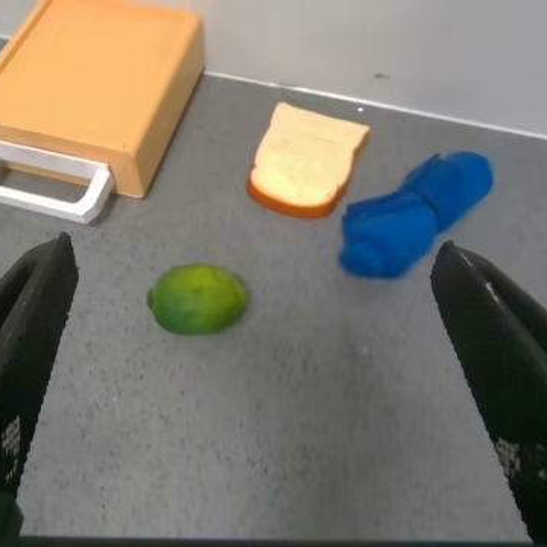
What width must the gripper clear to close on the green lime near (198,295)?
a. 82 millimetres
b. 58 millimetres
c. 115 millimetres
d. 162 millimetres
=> b.
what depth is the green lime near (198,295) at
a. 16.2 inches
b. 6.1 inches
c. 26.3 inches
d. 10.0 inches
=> a.
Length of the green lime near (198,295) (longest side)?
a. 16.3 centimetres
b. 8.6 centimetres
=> b.
